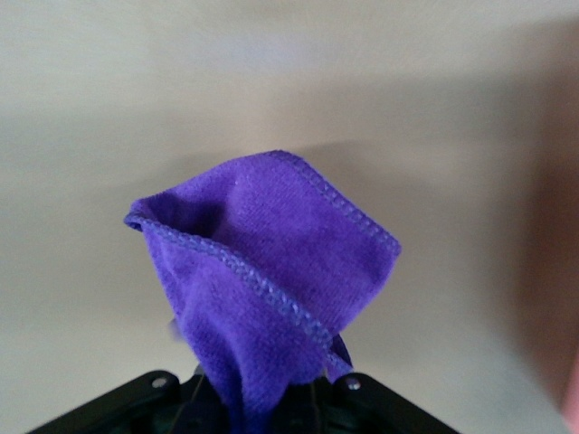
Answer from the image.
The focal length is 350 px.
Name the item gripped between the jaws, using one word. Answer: Cloth
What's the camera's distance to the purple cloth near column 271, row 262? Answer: It's roughly 0.119 m from the lens.
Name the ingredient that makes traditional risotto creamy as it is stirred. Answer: Starch from the rice
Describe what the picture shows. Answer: A black gripper holds a folded purple cloth with stitched edges in front of a plain, pale, blurry background.
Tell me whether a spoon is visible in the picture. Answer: No, there is no spoon in view.
